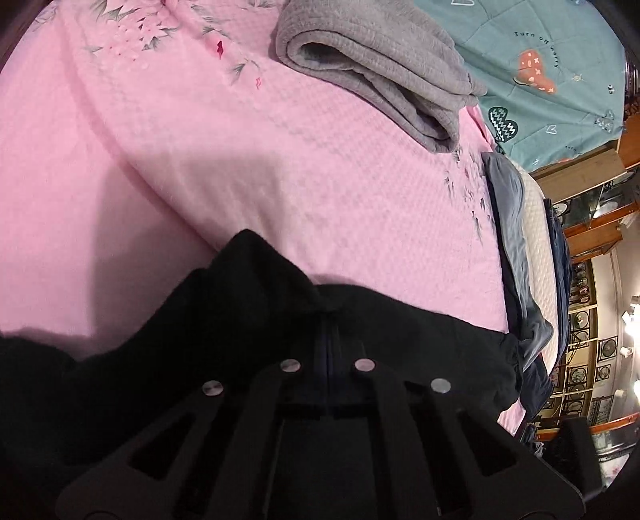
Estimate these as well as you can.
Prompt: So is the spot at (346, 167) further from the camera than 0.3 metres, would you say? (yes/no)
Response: no

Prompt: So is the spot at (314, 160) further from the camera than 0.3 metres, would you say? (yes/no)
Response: no

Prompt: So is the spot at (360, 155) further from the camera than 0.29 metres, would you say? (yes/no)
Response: no

